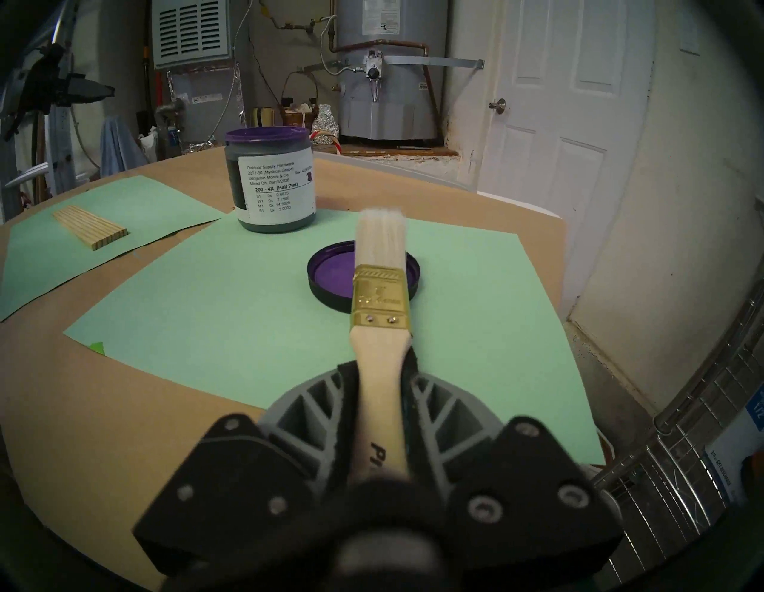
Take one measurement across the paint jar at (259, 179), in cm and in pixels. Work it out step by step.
True size ≈ 6.7 cm
Opposite edges: (230, 182), (312, 176)
Apparent size = sqrt((312 - 230)^2 + (182 - 176)^2) = 82 px
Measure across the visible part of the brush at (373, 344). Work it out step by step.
True size ≈ 2.5 cm
Opposite edges: (351, 344), (410, 344)
Apparent size = 410 - 351 = 59 px
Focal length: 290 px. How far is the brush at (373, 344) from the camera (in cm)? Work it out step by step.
Distance from the camera = focal length * true size / apparent size = 290 * 2.5 / 59 = 12.3 cm
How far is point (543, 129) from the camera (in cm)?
104.7
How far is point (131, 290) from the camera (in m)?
0.169
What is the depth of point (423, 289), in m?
0.188
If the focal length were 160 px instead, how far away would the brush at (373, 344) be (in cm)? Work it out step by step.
Distance from the camera = focal length * true size / apparent size = 160 * 2.5 / 59 = 6.8 cm
